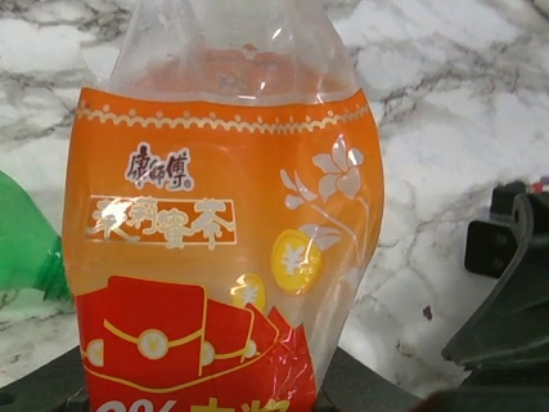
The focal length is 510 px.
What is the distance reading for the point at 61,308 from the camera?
0.784 feet

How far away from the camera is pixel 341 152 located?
8.9cm

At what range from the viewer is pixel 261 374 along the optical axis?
0.07m

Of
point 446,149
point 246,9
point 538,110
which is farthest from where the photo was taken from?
point 538,110

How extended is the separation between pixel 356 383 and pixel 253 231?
31 mm

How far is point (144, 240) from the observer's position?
71mm

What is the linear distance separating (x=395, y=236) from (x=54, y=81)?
0.24 meters

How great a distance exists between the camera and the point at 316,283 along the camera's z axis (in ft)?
0.27

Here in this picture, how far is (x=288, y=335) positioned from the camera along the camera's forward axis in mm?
75

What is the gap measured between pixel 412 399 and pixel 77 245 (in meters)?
0.06

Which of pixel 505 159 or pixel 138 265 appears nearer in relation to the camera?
pixel 138 265

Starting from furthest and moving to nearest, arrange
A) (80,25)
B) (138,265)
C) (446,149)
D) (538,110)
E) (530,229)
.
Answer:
(538,110) → (446,149) → (80,25) → (530,229) → (138,265)

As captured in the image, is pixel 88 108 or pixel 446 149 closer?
pixel 88 108

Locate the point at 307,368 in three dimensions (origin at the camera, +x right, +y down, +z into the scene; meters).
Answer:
(0.005, 0.025, 0.076)

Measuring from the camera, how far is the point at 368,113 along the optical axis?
0.10 meters

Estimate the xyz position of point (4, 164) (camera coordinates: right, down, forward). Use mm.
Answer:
(-144, -22, 261)

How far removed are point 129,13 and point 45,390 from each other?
31.7cm

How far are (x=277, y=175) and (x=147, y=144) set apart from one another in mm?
21

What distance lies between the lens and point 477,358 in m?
0.19

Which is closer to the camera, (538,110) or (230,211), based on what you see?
(230,211)

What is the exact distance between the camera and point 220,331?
0.07 metres

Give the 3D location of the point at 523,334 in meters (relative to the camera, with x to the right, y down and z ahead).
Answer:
(0.098, 0.051, 0.202)
